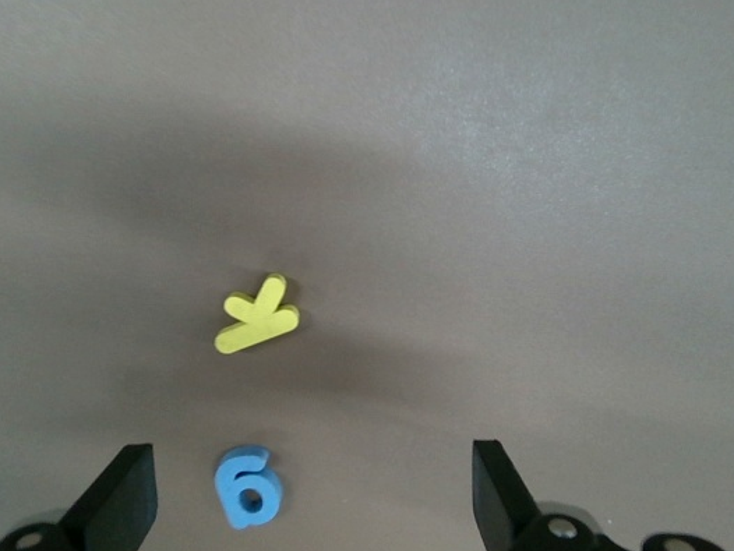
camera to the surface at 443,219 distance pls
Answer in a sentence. I'd say 0.204 meters.
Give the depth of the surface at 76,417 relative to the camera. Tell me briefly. Depth: 0.223 meters.
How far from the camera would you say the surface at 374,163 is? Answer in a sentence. It's about 0.199 meters away.
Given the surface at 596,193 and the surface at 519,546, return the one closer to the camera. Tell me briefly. Looks like the surface at 519,546.
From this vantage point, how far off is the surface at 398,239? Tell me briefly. Looks like 0.206 meters.
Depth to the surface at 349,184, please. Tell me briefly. Roughly 0.201 meters.
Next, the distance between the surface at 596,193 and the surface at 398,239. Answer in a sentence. They're about 0.075 meters apart.
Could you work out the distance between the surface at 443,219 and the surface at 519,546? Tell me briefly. About 0.124 meters.
